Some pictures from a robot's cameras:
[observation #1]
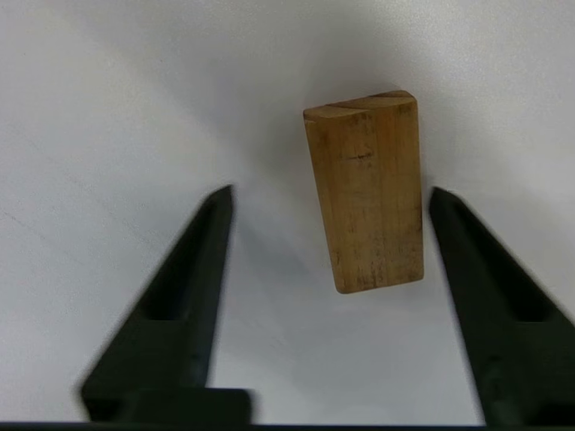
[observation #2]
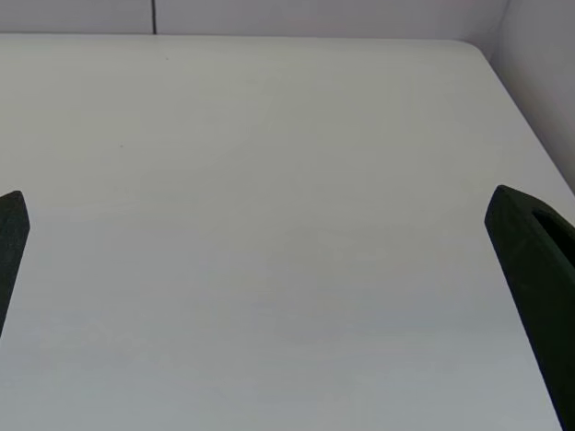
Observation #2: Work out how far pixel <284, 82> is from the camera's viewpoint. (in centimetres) ~63.3 centimeters.
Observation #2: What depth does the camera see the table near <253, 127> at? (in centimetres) ~56.1 centimeters.
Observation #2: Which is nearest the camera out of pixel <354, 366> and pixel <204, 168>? Pixel <354, 366>.
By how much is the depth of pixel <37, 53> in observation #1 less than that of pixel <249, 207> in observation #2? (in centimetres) 34.2 centimeters.
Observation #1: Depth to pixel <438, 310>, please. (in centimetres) ~19.0 centimeters.
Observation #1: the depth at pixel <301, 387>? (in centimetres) ~21.1 centimeters.
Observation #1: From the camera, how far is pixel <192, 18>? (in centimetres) ~12.6 centimeters.
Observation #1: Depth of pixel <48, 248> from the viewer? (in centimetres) ~16.3 centimeters.
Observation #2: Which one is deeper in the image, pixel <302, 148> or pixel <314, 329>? Pixel <302, 148>.
